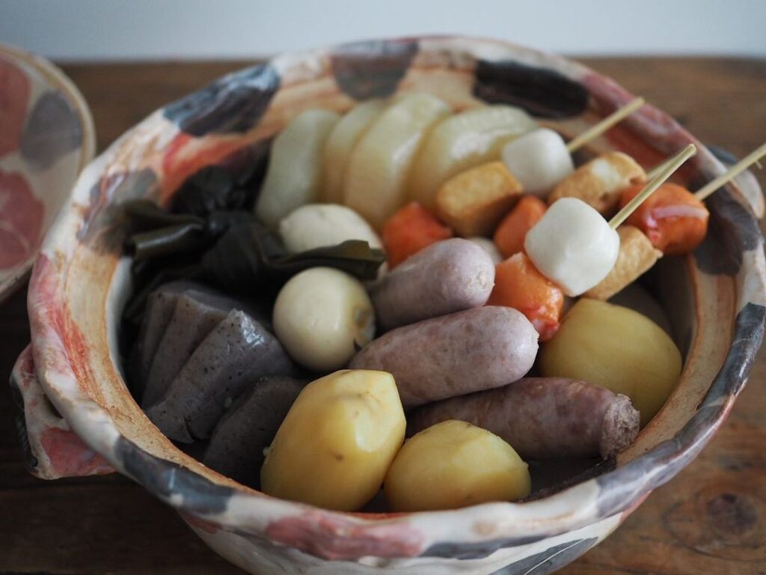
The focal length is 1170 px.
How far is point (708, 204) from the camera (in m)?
0.541
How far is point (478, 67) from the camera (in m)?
0.616
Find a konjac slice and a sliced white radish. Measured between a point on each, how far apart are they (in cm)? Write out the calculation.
Konjac slice: at (218, 377), depth ≈ 49.7 cm
Sliced white radish: at (464, 147), depth ≈ 58.2 cm
Offset across the image ≈ 15.5 cm
Depth offset = 58.2 - 49.7 = 8.5 cm
Distance = √(offset across the image² + depth offset²) = √(15.5² + 8.5²) = 17.7 cm
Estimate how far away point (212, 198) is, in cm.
58.6
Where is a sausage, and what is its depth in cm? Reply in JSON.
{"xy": [543, 416], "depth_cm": 47.4}
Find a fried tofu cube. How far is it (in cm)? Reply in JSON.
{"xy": [601, 182], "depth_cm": 54.3}
